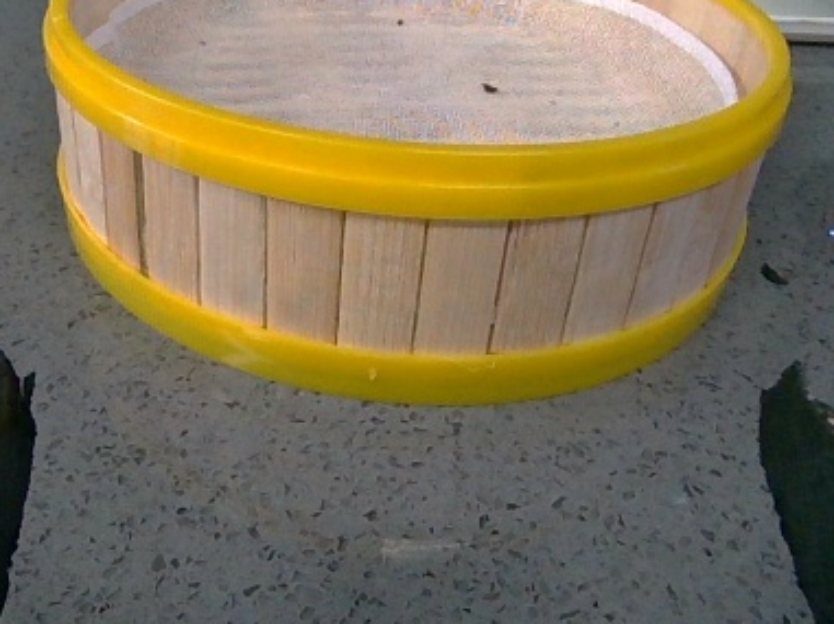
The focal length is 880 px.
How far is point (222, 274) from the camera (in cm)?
20.5
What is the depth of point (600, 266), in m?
0.20
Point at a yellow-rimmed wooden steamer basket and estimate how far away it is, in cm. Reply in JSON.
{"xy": [322, 261], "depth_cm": 19.3}
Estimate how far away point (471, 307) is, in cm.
19.5
